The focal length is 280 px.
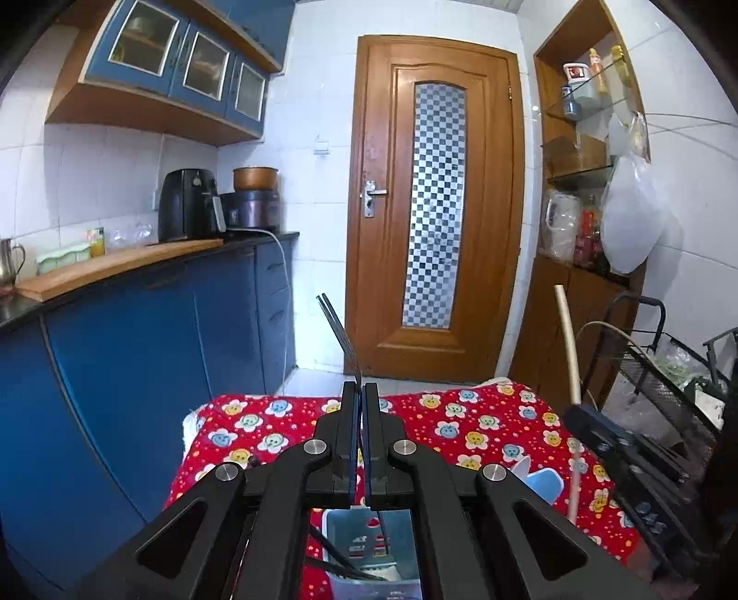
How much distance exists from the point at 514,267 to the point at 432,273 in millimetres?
437

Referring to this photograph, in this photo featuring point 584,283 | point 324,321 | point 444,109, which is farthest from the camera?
point 324,321

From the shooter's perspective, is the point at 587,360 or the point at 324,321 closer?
the point at 587,360

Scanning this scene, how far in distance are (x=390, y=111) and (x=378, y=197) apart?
18.13 inches

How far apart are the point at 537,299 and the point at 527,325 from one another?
0.141 m

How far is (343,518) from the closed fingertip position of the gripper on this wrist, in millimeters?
113

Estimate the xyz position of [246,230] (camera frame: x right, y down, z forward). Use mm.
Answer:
(-511, -378, 1139)

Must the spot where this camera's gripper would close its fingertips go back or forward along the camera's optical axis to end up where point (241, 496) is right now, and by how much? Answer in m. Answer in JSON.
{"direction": "back", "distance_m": 0.071}

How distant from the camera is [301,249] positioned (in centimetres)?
143.3

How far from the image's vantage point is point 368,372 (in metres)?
1.575

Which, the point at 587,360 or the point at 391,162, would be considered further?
the point at 391,162

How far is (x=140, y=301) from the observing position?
1.672 feet

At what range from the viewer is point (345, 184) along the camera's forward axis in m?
1.295

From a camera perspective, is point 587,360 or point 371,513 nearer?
point 371,513

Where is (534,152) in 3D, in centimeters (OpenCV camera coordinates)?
(86.1, -82.2, 106.7)

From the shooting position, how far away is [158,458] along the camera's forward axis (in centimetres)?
55.3

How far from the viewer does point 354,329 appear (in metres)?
1.510

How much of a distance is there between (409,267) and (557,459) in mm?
1168

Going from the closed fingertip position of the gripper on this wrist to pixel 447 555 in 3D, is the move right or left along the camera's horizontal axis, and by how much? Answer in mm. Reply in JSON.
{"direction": "right", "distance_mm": 17}

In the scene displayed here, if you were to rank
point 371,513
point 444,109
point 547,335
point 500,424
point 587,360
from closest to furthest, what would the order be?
point 371,513, point 500,424, point 587,360, point 547,335, point 444,109

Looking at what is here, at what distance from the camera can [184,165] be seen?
1060 mm

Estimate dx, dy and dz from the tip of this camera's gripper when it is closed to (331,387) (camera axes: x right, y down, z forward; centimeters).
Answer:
(-16.9, 34.9, 138.3)

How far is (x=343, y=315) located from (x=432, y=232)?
2.042ft

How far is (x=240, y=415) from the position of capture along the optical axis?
1.270 feet

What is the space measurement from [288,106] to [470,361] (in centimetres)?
170.8

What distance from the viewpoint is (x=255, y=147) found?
1271 millimetres

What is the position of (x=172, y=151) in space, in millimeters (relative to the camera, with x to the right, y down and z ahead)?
(-892, -769, 943)
